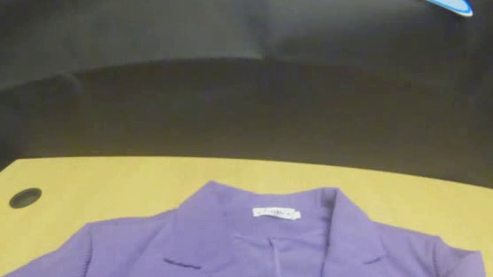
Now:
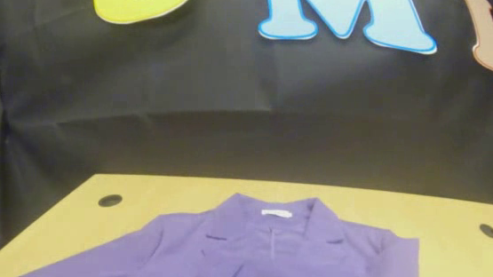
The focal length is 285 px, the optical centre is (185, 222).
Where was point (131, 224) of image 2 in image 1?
[47, 239]
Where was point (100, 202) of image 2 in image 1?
[12, 202]
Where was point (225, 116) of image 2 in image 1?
[189, 69]
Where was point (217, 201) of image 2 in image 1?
[180, 196]
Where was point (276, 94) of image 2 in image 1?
[266, 37]
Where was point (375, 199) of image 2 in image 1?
[399, 188]
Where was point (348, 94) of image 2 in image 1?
[368, 45]
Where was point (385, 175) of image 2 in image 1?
[408, 156]
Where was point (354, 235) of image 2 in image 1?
[396, 248]
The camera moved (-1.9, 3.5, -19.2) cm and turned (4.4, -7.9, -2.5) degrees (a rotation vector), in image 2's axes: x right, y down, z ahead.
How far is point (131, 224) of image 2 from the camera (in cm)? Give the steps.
Match in image 1: (47, 239)
Lens distortion: too large to triangulate
Depth ≈ 51.3 cm
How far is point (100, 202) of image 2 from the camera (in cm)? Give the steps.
Match in image 1: (12, 202)
Lens distortion: too large to triangulate
Depth ≈ 60.1 cm
